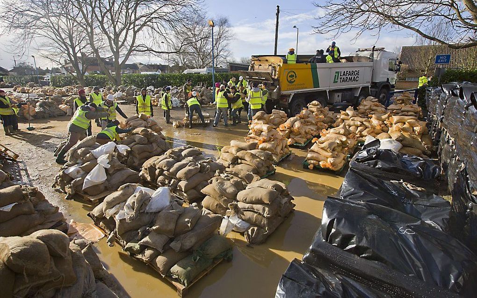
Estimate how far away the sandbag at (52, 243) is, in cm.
187.4
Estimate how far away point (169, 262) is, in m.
2.816
